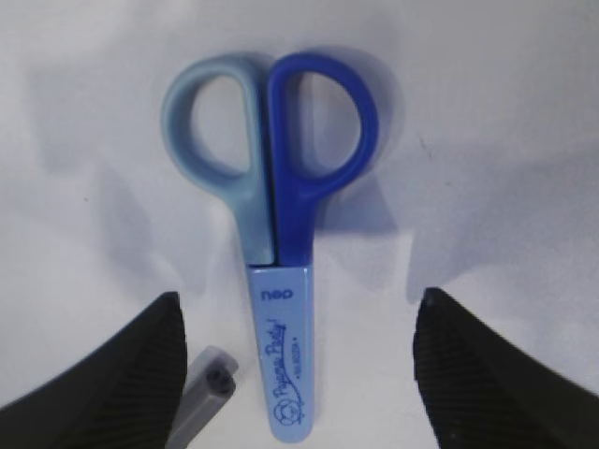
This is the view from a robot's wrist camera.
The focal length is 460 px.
1. Please tell me the depth of the spot at pixel [563, 167] as seen from the camera.
The spot at pixel [563, 167] sits about 11.5cm away.
2. distance from camera to the spot at pixel [432, 275]?
Somewhere near 12.9cm.
3. How far from the camera would you say the spot at pixel [581, 152] is?
11.3cm from the camera.
4. How far from the camera would you say the spot at pixel [352, 153] is?
Roughly 11.4cm from the viewpoint.
